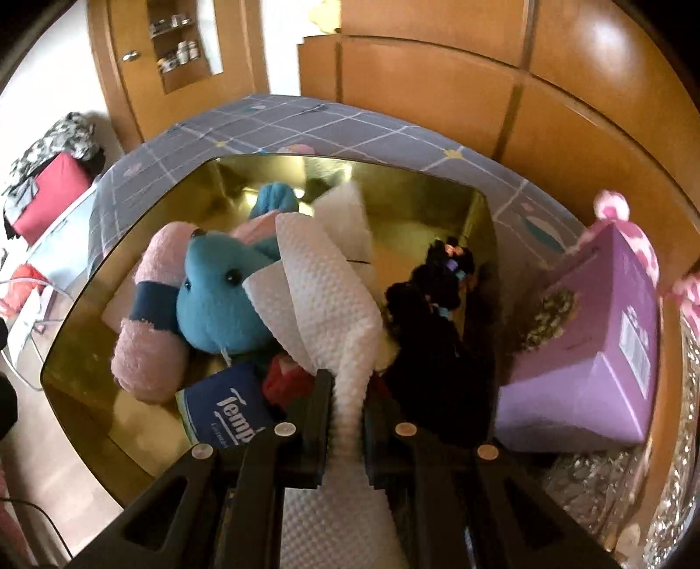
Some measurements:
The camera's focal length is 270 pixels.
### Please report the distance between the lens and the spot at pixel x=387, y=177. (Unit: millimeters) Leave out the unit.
208

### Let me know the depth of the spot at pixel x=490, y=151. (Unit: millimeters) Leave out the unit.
339

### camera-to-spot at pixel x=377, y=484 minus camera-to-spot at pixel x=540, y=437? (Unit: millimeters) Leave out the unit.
-30

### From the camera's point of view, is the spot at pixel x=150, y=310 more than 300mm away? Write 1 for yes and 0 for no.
0

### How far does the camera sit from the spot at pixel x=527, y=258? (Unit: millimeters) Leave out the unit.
212

